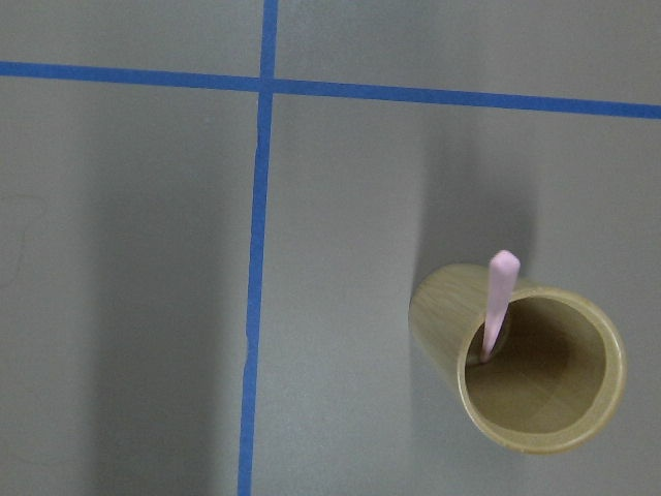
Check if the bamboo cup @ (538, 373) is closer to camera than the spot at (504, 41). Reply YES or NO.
YES
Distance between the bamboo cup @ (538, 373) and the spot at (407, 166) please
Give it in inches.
6.5in
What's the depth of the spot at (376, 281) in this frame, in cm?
35.4cm
